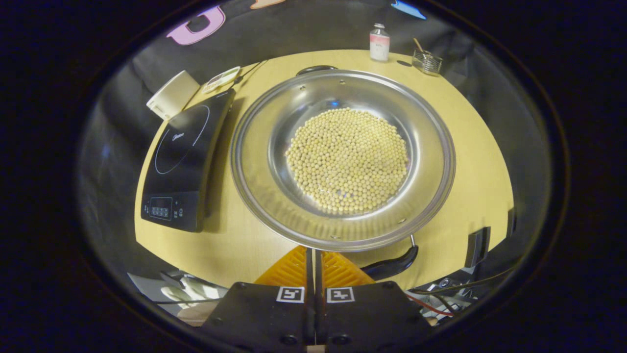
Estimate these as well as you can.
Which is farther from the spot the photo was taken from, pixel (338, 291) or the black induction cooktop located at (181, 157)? The black induction cooktop located at (181, 157)
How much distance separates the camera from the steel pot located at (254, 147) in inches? 8.0in
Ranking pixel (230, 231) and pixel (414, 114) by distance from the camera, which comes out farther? Pixel (230, 231)
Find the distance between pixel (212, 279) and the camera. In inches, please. 7.4in
